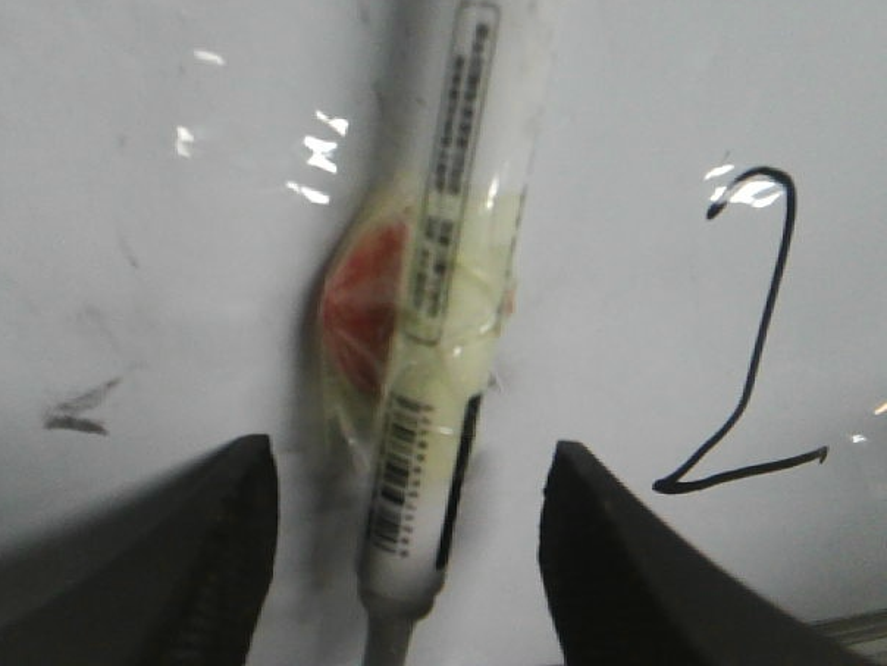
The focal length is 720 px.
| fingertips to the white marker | 2.5 in |
